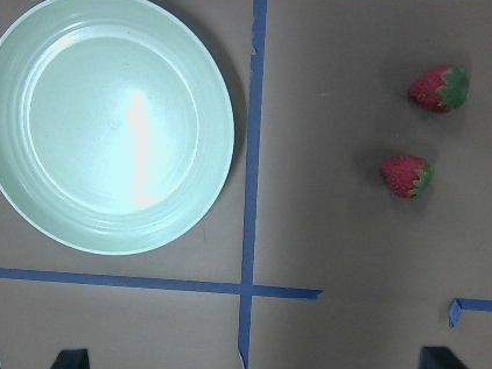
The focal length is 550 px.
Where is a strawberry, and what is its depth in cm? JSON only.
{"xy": [441, 90], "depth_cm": 36.2}
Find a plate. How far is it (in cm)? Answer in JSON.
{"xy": [106, 132], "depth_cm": 42.4}
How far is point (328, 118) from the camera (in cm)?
40.7
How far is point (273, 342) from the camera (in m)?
0.472
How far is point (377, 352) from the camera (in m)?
0.462
